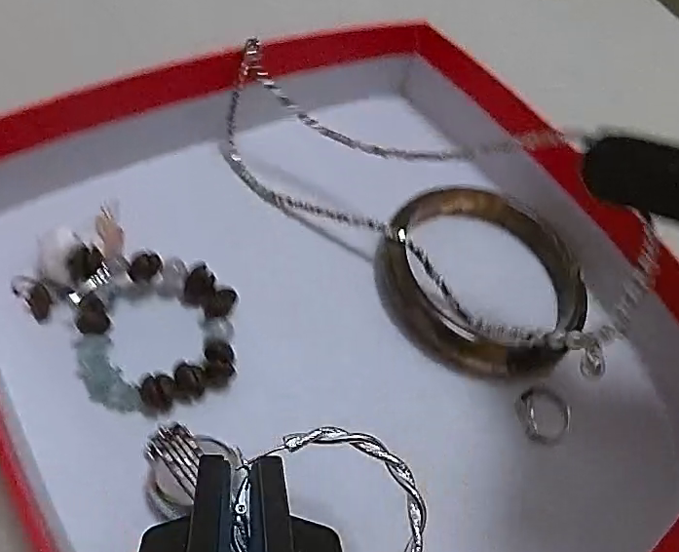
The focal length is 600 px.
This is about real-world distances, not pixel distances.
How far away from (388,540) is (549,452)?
62 mm

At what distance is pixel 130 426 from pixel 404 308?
0.09 meters

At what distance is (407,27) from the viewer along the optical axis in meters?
0.23

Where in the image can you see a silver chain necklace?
(341, 138)

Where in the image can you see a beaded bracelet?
(168, 337)

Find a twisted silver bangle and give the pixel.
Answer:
(406,493)

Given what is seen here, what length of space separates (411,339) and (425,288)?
0.02 m

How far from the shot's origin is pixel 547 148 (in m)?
0.22

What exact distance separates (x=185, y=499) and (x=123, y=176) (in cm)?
11.6

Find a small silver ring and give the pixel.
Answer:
(545,415)

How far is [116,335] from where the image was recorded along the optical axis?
0.16 meters

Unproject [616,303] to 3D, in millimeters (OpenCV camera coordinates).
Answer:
(105, 9, 211)

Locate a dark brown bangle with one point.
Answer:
(484,284)

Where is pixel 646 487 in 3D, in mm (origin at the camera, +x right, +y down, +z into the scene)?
(107, 68, 176)

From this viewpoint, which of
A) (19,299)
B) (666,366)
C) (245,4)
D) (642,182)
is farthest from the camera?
(245,4)

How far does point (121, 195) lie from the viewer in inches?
7.55

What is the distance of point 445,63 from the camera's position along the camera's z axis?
0.24m

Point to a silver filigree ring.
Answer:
(172,469)

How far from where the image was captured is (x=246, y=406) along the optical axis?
0.526 ft

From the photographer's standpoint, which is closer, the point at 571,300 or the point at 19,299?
the point at 19,299

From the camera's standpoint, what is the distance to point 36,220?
0.581 feet

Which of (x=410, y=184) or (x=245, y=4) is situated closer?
(x=410, y=184)

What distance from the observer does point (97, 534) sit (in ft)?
0.42
